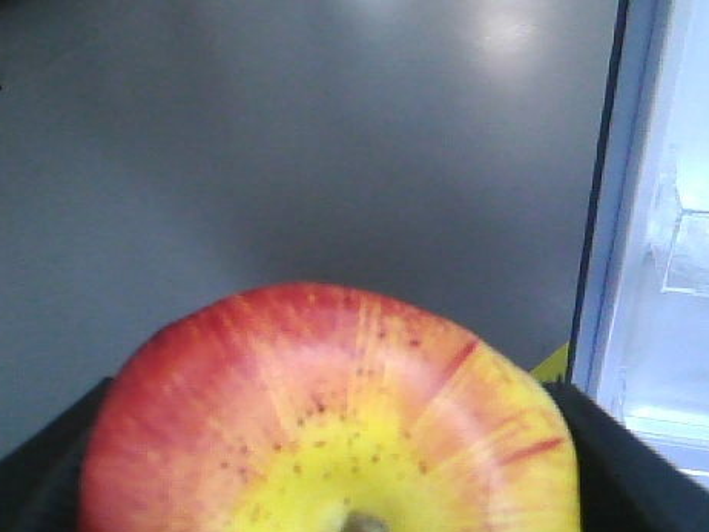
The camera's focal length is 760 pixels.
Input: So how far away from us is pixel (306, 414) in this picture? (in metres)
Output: 0.090 metres
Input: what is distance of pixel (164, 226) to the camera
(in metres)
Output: 1.825 metres
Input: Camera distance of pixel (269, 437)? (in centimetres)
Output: 8.8 centimetres
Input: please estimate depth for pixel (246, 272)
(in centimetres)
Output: 167.6 centimetres
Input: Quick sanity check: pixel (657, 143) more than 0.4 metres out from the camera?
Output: yes
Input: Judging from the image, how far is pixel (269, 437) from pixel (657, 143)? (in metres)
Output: 0.530 metres
